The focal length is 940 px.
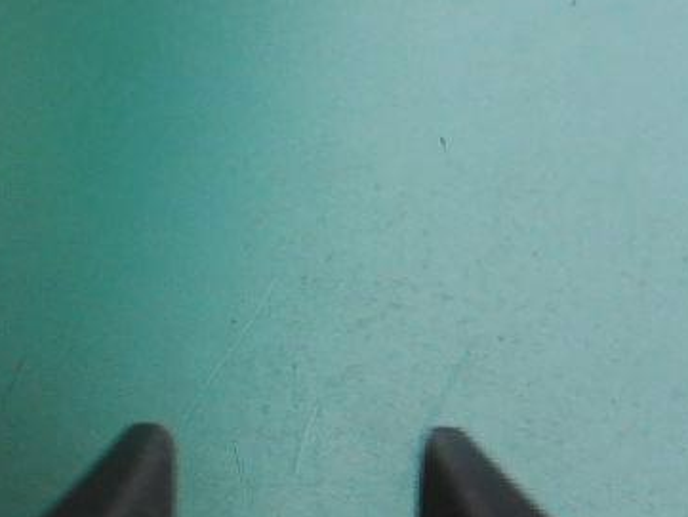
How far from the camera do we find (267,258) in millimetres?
394

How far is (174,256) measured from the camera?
1.300ft

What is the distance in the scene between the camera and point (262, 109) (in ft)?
1.38

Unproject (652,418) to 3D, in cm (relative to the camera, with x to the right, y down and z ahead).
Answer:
(11.6, 6.0, 36.6)

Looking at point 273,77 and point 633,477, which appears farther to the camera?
point 273,77

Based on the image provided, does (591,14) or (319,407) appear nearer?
(319,407)

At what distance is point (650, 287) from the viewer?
385mm

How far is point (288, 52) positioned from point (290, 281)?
0.11 metres

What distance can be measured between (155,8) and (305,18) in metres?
0.07

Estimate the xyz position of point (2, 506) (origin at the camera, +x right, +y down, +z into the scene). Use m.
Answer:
(-0.133, 0.096, 0.362)

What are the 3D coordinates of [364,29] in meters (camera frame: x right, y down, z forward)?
(0.009, -0.105, 0.433)

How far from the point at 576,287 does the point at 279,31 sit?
17.6 centimetres

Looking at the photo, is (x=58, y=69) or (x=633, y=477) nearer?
(x=633, y=477)

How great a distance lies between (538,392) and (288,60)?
183 millimetres

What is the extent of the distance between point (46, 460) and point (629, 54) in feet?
0.99

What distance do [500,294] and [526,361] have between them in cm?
2.9

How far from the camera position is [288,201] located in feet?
1.32

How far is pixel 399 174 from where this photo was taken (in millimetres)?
406

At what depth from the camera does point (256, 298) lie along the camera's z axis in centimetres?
38.8

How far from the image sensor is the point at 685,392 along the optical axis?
0.37 metres

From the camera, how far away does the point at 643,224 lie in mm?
394
